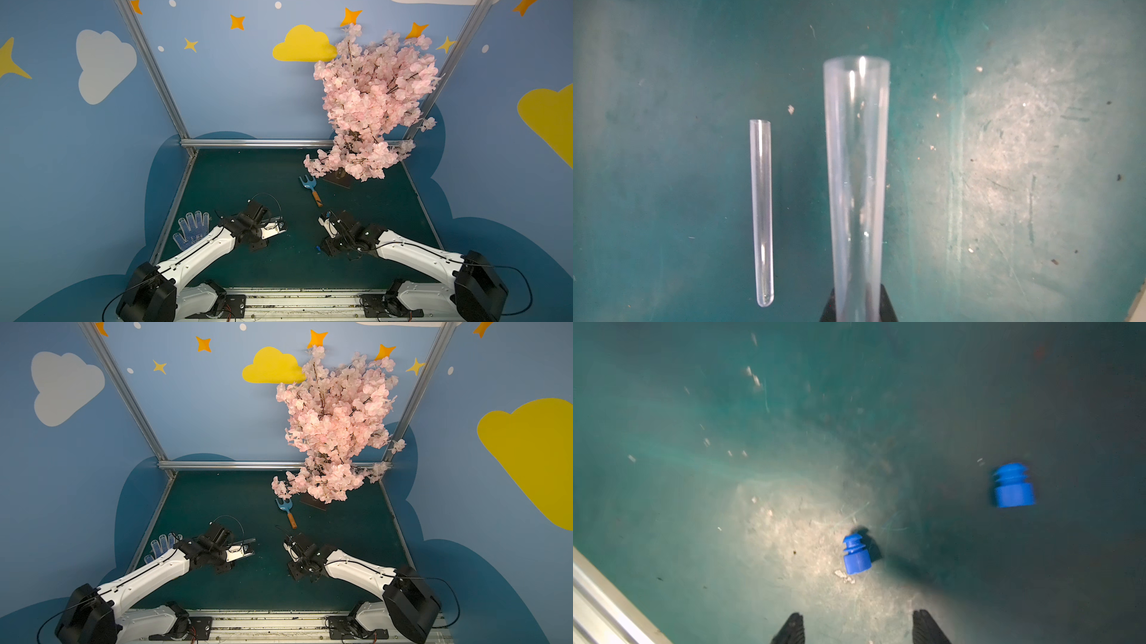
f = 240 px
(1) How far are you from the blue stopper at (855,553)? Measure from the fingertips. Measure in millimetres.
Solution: 51 mm
